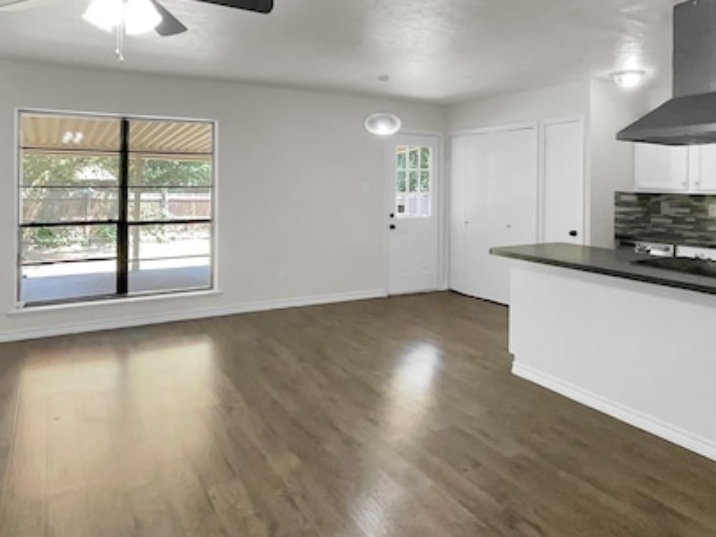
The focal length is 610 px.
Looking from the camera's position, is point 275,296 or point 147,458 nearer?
point 147,458

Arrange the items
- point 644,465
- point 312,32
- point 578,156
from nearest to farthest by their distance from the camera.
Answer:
point 644,465 < point 312,32 < point 578,156

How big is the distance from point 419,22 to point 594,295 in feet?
6.83

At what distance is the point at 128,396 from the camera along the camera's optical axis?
4130 millimetres

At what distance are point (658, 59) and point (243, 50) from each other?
3.37 m

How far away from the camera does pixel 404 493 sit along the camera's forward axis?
2.76 meters

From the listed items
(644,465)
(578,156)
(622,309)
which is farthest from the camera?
(578,156)

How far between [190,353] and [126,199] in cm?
185

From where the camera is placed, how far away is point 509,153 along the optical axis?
273 inches

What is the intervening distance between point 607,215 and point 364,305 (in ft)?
9.27

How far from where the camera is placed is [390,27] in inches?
161

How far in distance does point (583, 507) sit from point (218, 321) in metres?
4.48

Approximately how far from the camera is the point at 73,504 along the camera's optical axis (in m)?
2.73

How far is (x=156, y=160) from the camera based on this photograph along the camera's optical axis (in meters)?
7.04

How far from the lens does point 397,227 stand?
304 inches

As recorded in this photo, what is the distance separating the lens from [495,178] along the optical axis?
7164mm

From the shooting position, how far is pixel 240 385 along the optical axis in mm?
4324

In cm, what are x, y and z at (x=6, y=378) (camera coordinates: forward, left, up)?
(458, 256, -80)

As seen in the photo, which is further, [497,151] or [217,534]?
[497,151]

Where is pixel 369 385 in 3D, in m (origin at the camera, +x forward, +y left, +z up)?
(4.28, -0.09, -0.82)

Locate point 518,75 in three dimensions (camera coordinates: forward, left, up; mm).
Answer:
(5709, -1521, 1823)

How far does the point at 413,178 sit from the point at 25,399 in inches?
202

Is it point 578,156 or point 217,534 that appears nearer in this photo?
point 217,534
